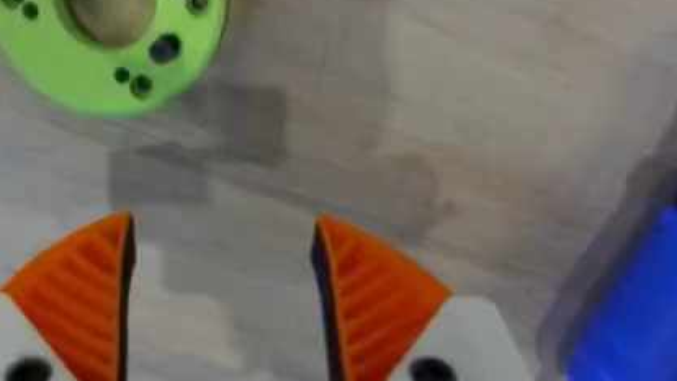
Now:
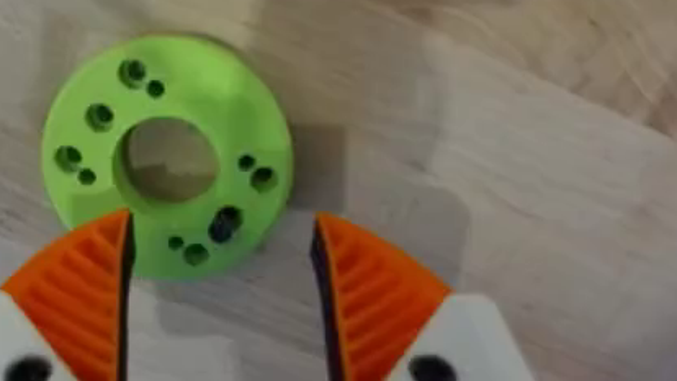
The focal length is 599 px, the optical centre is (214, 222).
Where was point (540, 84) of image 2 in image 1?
out of view
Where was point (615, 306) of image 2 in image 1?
[543, 121]
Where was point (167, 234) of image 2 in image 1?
[113, 66]
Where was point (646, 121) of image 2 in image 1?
out of view
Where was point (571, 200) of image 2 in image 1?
[491, 14]
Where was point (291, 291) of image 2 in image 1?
[240, 131]
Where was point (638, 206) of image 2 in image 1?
[554, 16]
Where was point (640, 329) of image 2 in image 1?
[568, 143]
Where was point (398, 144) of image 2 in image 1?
out of view
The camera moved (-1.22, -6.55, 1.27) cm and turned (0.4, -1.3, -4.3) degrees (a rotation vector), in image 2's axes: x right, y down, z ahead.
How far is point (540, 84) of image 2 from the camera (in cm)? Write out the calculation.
In image 1: out of view, so can't triangulate
Depth ≈ 21.3 cm
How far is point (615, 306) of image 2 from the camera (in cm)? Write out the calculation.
In image 1: (543, 121)
Lens distortion: small
Without the rotation = (543, 121) rotated by (-0.4, 1.3, 4.3) degrees = (567, 150)
Disparity in y = 150 − 306 = -156 px
Pixels from centre = 150 − 222 = -72 px
Depth = (focal length × move down − pixels from centre × move ahead) ÷ disparity = (599 × (-6.55) − (-72) × 1.27) ÷ (-156) = (-3923.45 − (-91.44)) ÷ (-156) = -3832.01 ÷ (-156) = 24.6 cm
